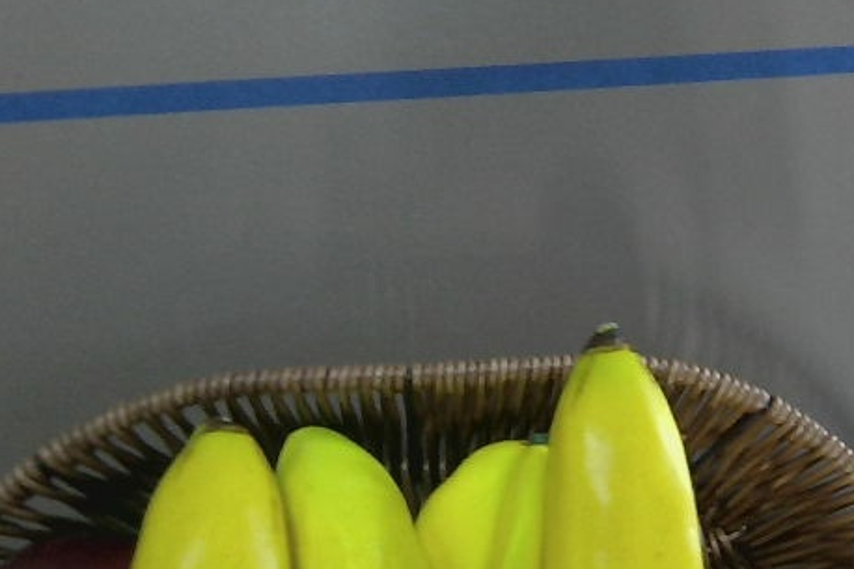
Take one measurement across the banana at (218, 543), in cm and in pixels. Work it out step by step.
Physical span ≈ 3.5 cm
Edges: (137, 543), (288, 543)
Apparent span = 288 - 137 = 151 px
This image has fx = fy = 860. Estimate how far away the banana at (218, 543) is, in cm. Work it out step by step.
Distance = focal length · physical span / apparent span = 860 · 3.5 / 151 = 19.9 cm
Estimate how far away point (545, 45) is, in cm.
30.5
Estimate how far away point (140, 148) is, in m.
0.290
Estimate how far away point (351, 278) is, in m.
0.293
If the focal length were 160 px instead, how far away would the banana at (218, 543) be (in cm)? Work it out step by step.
Distance = focal length · physical span / apparent span = 160 · 3.5 / 151 = 3.7 cm
